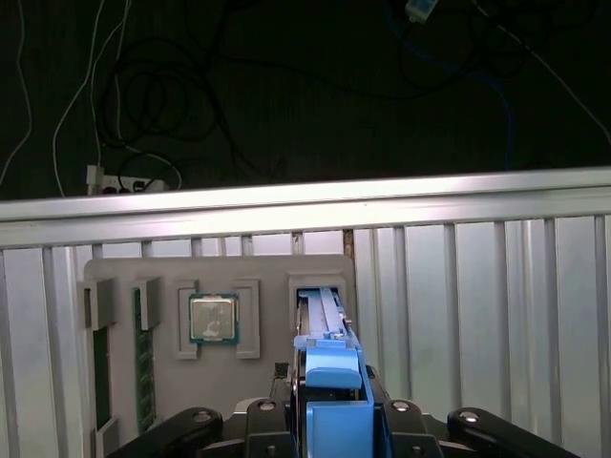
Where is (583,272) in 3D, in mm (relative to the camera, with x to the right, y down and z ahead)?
(222, 31, 298)

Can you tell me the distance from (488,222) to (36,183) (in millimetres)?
1304

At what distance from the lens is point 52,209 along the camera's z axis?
11.66 inches

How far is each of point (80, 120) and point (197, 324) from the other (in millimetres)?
1135

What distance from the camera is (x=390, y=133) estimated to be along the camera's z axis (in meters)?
1.133

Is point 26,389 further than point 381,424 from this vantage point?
Yes

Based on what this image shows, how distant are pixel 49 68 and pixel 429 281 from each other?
4.396 feet

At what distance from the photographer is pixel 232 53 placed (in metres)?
1.123

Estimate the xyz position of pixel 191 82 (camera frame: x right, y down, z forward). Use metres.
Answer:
(-0.343, -0.456, 1.130)

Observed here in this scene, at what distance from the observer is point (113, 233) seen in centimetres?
29.8

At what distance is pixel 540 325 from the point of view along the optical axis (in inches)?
11.80

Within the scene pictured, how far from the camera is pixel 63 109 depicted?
1.146 meters

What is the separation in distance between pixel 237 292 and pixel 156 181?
38.08 inches

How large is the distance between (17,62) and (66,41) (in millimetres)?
165

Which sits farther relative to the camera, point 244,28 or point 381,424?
point 244,28

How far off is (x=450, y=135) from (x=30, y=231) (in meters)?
1.102

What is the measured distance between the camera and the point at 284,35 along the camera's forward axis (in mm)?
1119

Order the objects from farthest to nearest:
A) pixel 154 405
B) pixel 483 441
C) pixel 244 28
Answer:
pixel 244 28, pixel 154 405, pixel 483 441

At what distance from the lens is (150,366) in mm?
286

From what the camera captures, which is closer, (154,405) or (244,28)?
(154,405)

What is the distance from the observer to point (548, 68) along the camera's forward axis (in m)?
1.124

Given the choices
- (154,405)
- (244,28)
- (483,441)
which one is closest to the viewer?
(483,441)

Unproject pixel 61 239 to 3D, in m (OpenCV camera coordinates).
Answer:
(-0.194, 0.004, 0.297)
